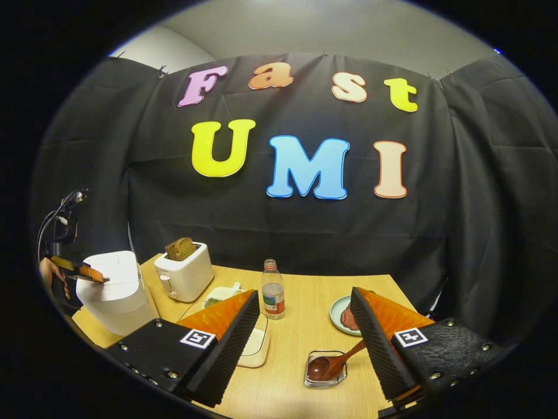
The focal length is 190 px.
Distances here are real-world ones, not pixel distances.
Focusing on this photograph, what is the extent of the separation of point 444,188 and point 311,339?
95.8 centimetres

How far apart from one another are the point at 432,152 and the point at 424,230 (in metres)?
0.46

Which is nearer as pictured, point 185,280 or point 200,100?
point 185,280

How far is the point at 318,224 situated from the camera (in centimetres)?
79.9

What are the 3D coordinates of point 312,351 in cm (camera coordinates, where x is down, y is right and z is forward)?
(39.2, 6.4, 32.7)

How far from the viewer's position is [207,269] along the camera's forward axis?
25.16 inches

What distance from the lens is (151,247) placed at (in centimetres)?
86.6

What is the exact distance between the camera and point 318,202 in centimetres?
79.0

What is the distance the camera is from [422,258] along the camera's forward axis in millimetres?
706

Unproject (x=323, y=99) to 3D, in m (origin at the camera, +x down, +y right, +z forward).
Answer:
(-0.601, 0.192, 0.744)

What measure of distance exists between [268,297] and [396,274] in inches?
26.65

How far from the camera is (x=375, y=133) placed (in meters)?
0.73

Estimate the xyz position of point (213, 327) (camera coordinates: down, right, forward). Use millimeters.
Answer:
(76, -41, 85)

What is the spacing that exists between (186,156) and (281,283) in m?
0.78

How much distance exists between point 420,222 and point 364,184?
0.36 metres

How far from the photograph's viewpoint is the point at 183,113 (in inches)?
31.20

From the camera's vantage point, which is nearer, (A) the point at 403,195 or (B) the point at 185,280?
(B) the point at 185,280

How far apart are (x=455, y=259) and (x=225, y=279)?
104.0 centimetres

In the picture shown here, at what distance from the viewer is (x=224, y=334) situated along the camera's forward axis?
7.8 centimetres

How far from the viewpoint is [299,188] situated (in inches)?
31.29
